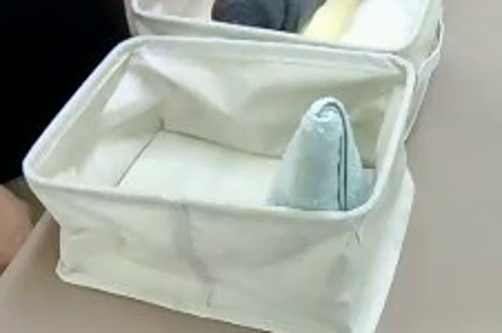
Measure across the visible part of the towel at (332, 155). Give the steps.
Real span: about 6.8 cm
Endpoints: (315, 208), (346, 114)
Apparent span = sqrt((346 - 315)^2 + (208 - 114)^2) = 99 px
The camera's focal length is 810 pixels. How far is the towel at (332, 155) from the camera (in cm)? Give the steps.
Distance from the camera = focal length * real span / apparent span = 810 * 6.8 / 99 = 55.6 cm
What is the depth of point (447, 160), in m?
0.774
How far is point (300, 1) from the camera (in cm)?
75.6
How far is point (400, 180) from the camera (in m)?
0.702
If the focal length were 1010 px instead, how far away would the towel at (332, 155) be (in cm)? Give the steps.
Distance from the camera = focal length * real span / apparent span = 1010 * 6.8 / 99 = 69.4 cm
